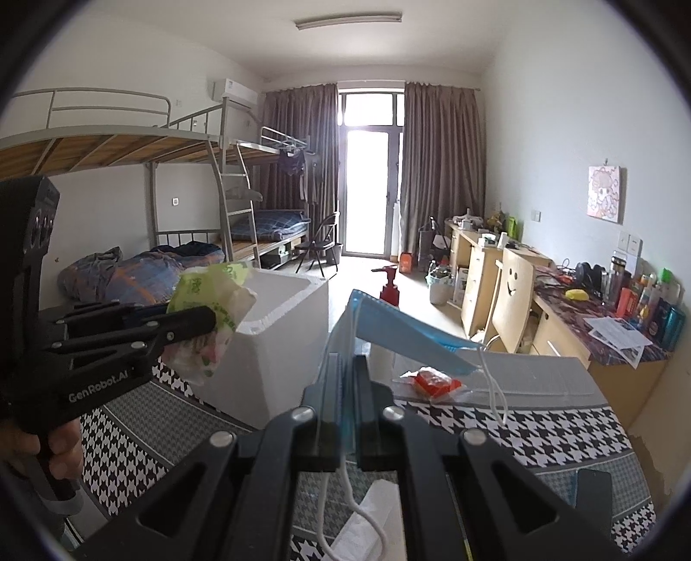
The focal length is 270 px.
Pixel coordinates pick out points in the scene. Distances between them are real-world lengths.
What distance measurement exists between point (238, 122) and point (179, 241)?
2.132m

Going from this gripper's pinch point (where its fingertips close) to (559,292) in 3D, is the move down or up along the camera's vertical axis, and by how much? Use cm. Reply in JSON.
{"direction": "up", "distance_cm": 4.4}

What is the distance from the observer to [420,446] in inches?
2.39

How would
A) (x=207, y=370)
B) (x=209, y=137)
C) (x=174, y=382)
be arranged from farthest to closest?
1. (x=209, y=137)
2. (x=174, y=382)
3. (x=207, y=370)

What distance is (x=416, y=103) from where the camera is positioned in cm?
284.2

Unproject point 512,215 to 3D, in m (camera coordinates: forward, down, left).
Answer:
(2.179, -0.790, -1.660)

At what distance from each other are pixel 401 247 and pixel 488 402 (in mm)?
3379

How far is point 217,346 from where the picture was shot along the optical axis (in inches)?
5.37

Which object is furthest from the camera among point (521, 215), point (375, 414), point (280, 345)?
point (521, 215)

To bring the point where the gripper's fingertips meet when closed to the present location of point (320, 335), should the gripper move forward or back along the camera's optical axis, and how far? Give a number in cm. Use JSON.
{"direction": "forward", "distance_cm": 22.0}

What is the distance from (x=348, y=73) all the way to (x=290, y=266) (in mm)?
2970

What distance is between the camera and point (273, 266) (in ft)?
10.069

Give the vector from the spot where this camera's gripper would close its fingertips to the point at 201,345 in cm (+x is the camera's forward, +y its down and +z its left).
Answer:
(0.3, -0.8, 8.3)

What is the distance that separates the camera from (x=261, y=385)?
263 mm

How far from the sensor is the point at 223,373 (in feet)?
0.929

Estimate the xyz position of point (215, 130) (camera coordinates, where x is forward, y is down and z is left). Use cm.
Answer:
(249.3, -201.1, 159.8)

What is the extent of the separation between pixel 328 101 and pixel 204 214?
7.640 ft

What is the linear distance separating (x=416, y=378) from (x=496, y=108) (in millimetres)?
3416

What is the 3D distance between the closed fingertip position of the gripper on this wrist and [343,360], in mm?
12

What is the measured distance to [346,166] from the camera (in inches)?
139.40

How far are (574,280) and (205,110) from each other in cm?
268.1

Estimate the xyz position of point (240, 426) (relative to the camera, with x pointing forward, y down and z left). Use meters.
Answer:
(0.307, 0.180, 0.143)

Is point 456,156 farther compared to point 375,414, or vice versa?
point 456,156

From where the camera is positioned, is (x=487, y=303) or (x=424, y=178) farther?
(x=424, y=178)

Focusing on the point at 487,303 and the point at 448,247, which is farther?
the point at 448,247

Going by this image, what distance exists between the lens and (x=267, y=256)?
9.790 ft

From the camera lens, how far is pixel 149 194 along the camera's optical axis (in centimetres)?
187.2
